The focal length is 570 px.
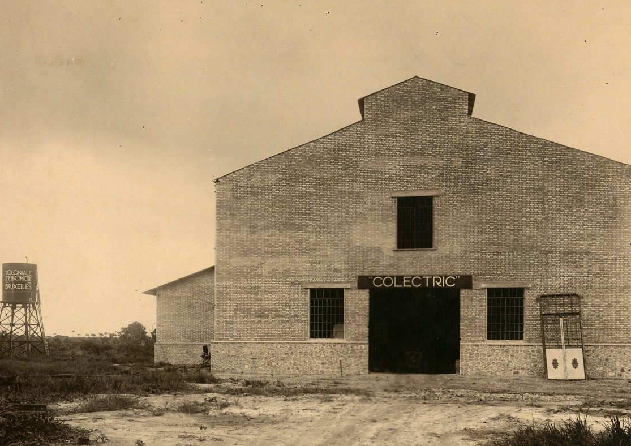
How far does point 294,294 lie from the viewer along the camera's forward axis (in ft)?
70.9

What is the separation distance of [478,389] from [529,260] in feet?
19.3

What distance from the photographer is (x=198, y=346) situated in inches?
1004

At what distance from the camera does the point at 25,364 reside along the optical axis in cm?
2259

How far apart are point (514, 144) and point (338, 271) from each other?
802 centimetres

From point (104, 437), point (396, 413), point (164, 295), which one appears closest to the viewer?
point (104, 437)

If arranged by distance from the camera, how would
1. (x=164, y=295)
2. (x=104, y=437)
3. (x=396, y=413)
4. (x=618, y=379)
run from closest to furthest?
1. (x=104, y=437)
2. (x=396, y=413)
3. (x=618, y=379)
4. (x=164, y=295)

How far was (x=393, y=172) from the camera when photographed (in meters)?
21.8

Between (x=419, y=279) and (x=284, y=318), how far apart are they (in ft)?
17.4

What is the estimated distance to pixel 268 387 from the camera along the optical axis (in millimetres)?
16999

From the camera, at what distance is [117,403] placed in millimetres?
12480

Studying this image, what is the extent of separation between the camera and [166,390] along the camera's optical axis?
15766 mm

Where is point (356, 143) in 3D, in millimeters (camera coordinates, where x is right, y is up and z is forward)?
(1591, 3066, 22080)

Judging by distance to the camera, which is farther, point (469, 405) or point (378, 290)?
point (378, 290)

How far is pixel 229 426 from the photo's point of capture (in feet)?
35.1

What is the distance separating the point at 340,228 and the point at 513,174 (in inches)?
261

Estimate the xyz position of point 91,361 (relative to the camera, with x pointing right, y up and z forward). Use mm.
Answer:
(-11131, -6887, 27647)

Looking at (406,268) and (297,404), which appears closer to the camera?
(297,404)

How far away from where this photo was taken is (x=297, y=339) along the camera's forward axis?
21.3 meters

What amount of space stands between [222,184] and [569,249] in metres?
13.2

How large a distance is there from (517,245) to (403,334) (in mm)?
6399

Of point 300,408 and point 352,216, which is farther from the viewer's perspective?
point 352,216

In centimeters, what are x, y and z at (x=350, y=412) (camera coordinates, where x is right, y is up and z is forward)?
(78, -423, 1246)
